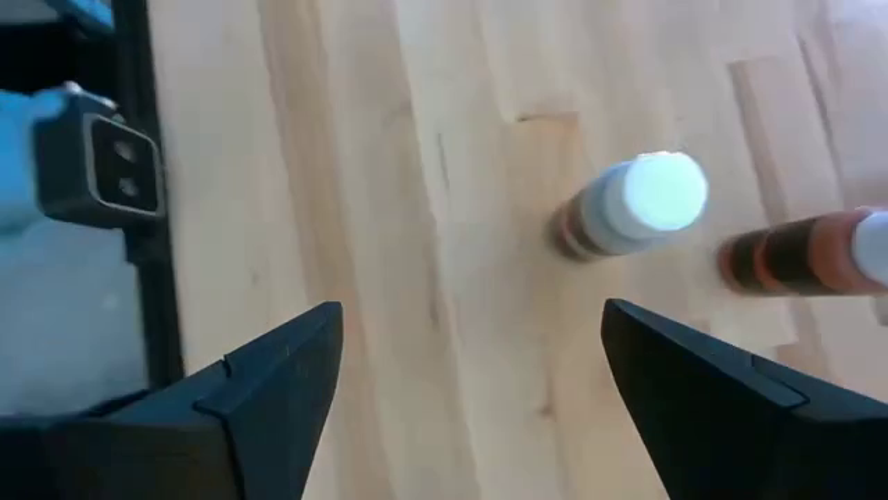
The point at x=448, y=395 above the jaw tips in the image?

No.

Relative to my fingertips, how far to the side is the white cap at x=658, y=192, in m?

Approximately 0.058 metres to the right.

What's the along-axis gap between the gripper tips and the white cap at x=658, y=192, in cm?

It's 4.3 centimetres.

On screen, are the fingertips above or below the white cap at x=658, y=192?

The fingertips appear below the white cap at x=658, y=192 in the image.

